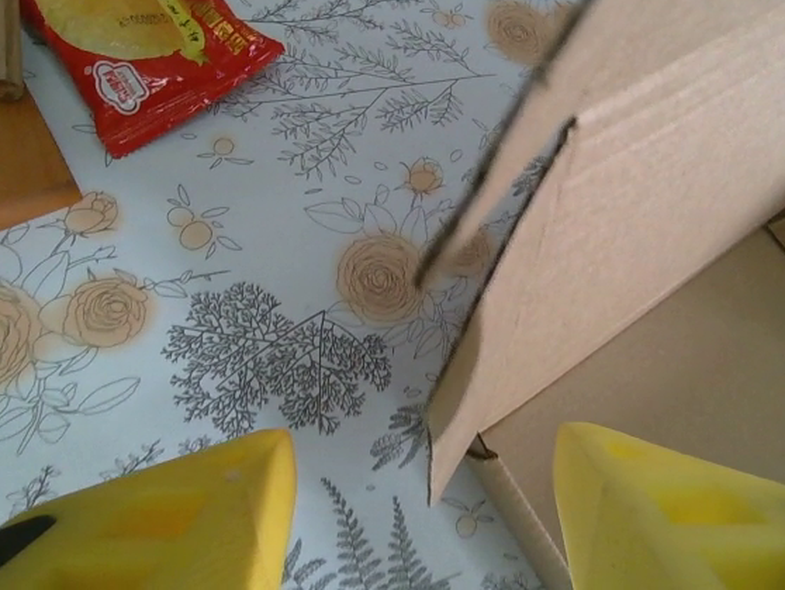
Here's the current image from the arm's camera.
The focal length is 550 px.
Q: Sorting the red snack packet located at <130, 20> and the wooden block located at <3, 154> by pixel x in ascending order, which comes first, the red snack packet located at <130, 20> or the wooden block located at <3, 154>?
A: The wooden block
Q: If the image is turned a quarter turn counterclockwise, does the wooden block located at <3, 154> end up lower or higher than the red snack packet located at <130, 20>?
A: Lower
